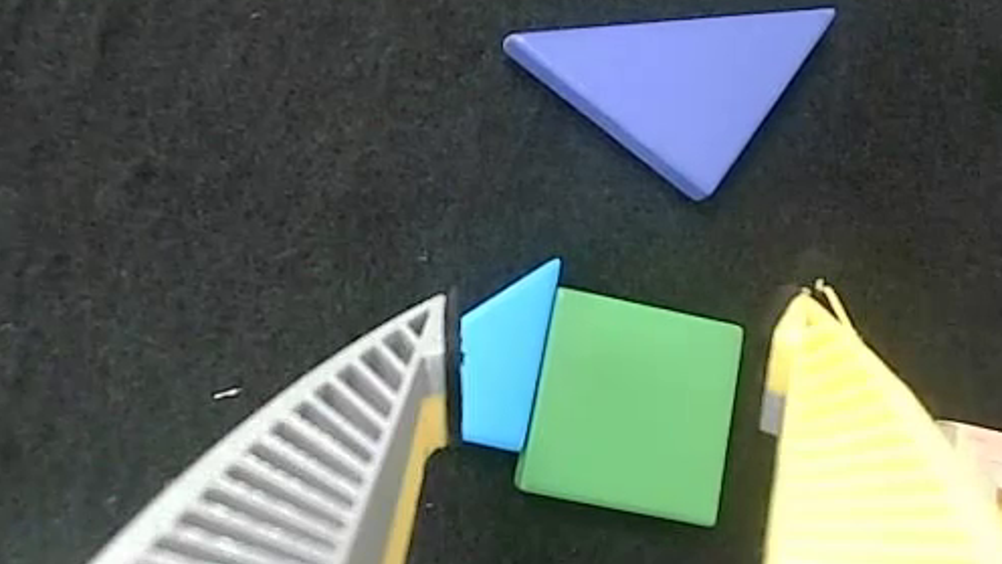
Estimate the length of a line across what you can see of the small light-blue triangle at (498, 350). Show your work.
Actual span ≈ 2.8 cm
Edges: (479, 445), (513, 281)
Apparent span = √((513 - 479)² + (445 - 281)²) = 167 px
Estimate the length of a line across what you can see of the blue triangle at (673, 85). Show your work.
Actual span ≈ 3.2 cm
Edges: (668, 21), (682, 192)
Apparent span = √((682 - 668)² + (192 - 21)²) = 172 px
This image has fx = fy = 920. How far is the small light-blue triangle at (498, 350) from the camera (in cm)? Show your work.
Depth = focal length · actual span / apparent span = 920 · 2.8 / 167 = 15.4 cm
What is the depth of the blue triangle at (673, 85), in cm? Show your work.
Depth = focal length · actual span / apparent span = 920 · 3.2 / 172 = 17.1 cm
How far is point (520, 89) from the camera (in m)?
0.173
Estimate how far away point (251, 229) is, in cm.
16.1
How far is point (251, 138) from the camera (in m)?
0.164
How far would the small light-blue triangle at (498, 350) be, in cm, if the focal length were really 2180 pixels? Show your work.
Depth = focal length · actual span / apparent span = 2180 · 2.8 / 167 = 36.6 cm
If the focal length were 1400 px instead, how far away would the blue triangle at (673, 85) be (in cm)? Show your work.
Depth = focal length · actual span / apparent span = 1400 · 3.2 / 172 = 26.0 cm
